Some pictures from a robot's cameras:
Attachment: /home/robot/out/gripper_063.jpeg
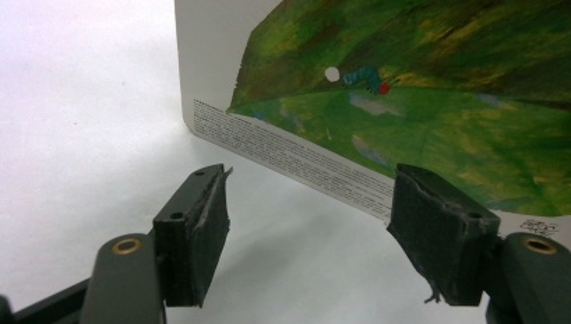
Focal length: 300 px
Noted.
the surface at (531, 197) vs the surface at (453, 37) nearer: The surface at (453, 37).
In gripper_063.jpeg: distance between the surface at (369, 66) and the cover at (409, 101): 19 mm.
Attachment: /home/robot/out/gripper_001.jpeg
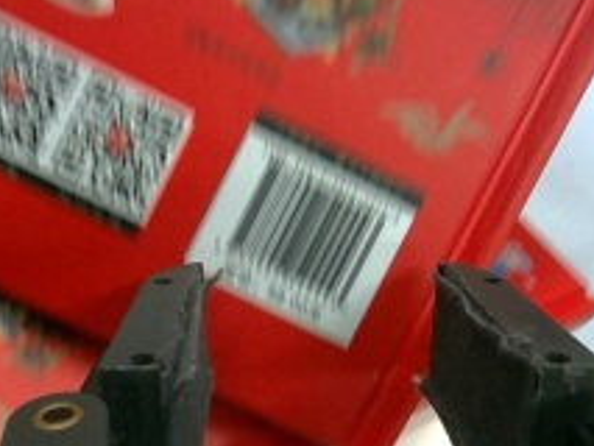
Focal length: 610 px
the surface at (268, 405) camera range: 108 mm.
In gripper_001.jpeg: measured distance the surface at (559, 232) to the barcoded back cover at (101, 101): 243 mm.
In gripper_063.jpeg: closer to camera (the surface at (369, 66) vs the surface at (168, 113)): The surface at (369, 66).
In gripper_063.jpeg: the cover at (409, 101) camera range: 107 mm.
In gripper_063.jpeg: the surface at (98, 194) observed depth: 128 mm.
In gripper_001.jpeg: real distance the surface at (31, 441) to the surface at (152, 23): 90 mm.
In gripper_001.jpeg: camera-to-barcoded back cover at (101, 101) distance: 121 mm.
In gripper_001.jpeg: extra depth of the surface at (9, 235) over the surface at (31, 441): 60 mm.
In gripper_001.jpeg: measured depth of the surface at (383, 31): 127 mm.
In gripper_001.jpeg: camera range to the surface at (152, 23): 123 mm.
